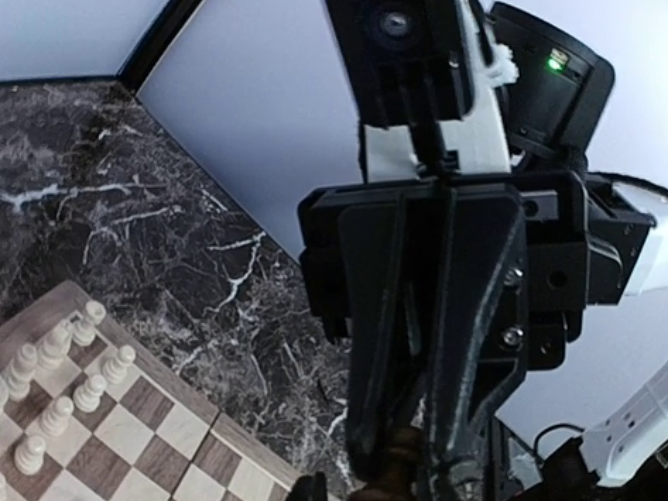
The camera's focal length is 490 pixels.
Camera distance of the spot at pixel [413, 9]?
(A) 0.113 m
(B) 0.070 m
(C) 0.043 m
A
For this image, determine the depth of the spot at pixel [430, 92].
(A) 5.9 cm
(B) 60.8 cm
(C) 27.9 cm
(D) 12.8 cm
D
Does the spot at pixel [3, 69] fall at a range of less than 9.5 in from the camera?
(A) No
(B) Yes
A
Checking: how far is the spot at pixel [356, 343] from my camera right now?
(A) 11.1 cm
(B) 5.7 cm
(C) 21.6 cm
A
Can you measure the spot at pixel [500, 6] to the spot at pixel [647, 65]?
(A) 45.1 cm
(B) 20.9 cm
A
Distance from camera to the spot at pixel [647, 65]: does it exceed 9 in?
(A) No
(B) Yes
B
